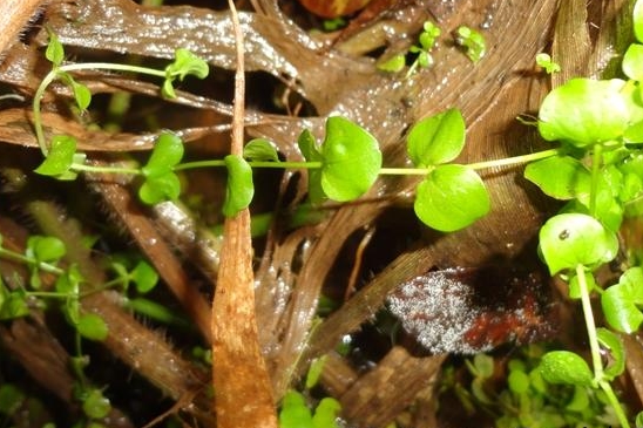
(1) Could you tell me how long the green round leaf at (586, 113) is in the real world? A rough figure will do.
Solution: Roughly 1 centimetre.
(2) Distance, the dry brown leaf at (241, 338) to the green leaf pair at (445, 178)? A rough figure will do.
Solution: The distance is about 3 centimetres.
(3) Find the depth of the dry brown leaf at (241, 338). A rough figure will do.
Solution: Depth: 12 centimetres.
